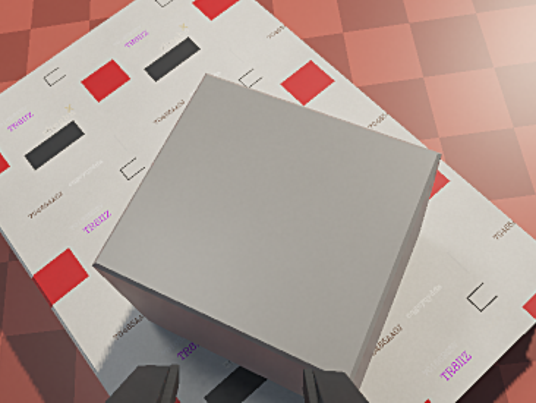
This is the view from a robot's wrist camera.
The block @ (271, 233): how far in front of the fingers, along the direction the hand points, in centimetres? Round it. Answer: 2 cm.
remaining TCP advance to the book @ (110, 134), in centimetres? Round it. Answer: 11 cm.
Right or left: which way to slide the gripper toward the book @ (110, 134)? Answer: Left.
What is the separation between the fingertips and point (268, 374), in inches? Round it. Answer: 2 in.
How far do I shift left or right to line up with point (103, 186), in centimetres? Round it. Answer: 5 cm left.
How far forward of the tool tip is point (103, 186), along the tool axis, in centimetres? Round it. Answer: 9 cm.
